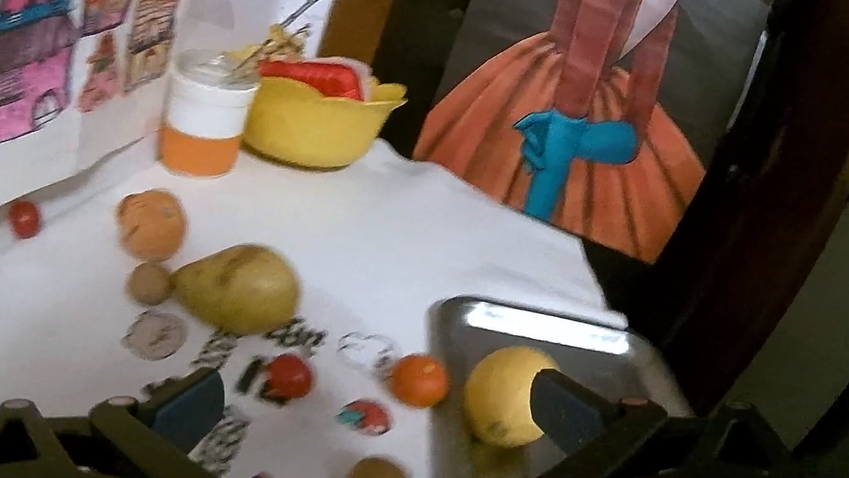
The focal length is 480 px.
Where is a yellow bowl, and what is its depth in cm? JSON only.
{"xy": [302, 127], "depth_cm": 46.4}
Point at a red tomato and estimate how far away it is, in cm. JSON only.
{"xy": [288, 372], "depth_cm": 23.9}
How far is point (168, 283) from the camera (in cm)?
26.5
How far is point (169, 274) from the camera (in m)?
0.267
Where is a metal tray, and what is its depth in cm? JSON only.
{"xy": [611, 361], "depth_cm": 36.2}
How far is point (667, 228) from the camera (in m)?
0.904
